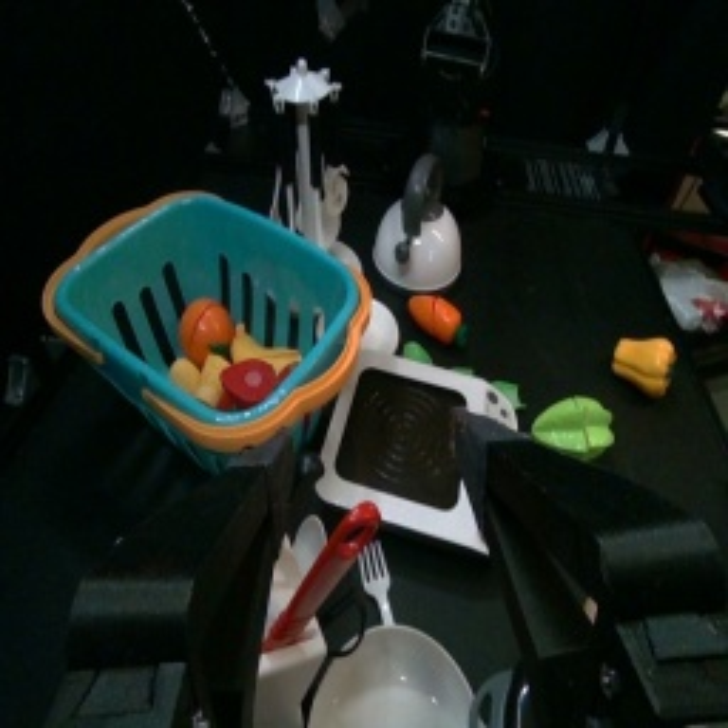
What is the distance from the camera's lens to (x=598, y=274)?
641mm

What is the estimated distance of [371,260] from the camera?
64.2cm

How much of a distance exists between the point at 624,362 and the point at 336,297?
1.145 ft

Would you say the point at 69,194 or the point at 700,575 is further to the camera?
the point at 69,194

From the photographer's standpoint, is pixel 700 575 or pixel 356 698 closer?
pixel 700 575

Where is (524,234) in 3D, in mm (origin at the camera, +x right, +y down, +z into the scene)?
(248, -158, 691)

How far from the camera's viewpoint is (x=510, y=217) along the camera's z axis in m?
0.716

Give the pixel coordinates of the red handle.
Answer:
[331,564]

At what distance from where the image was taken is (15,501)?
413 millimetres

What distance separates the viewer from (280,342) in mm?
488

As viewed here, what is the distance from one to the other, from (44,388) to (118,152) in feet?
0.868

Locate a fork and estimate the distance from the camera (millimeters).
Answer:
(368, 584), 385 millimeters

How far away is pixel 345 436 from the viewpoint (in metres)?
0.424

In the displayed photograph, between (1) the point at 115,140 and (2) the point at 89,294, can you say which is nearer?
(2) the point at 89,294

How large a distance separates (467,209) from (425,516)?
18.16 inches

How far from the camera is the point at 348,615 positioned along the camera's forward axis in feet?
1.217

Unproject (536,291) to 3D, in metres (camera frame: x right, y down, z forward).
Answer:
(0.236, -0.081, 0.615)

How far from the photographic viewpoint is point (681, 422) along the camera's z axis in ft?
1.633

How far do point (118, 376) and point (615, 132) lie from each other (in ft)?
3.044
